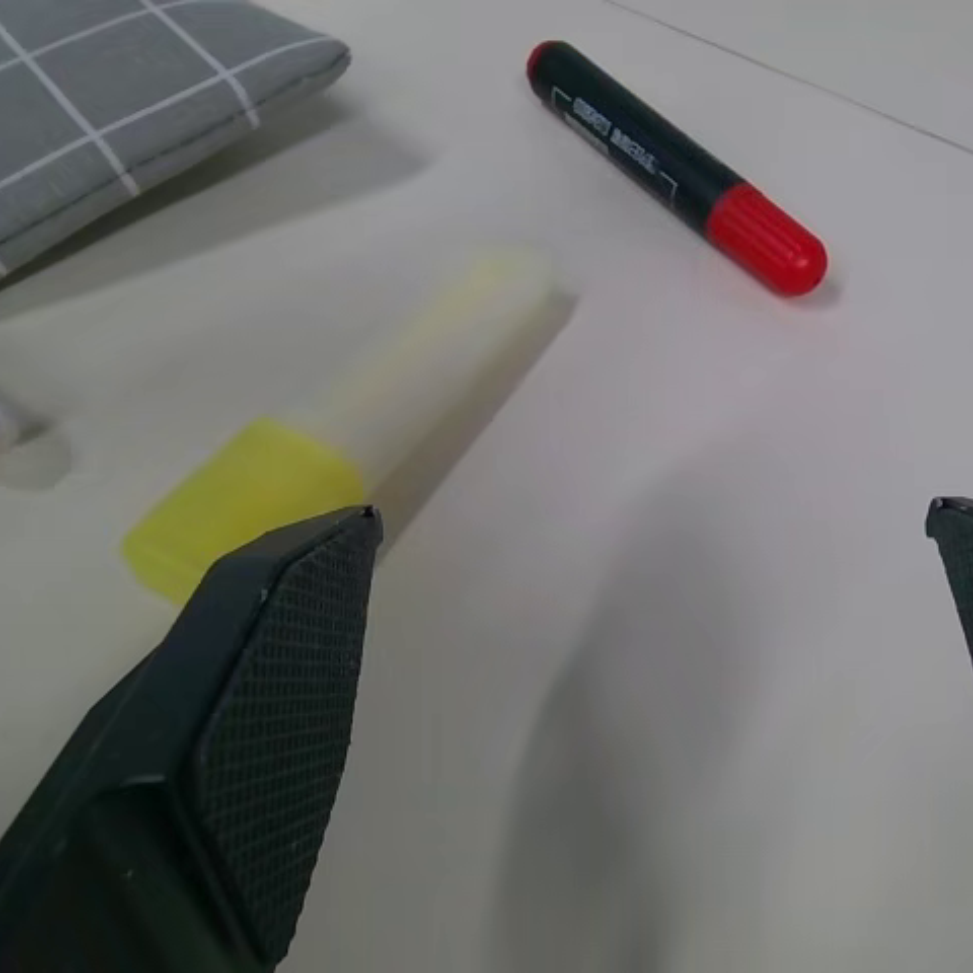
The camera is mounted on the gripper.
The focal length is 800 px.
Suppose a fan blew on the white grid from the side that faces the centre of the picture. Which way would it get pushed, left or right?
Left
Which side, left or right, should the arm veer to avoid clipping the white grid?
Right
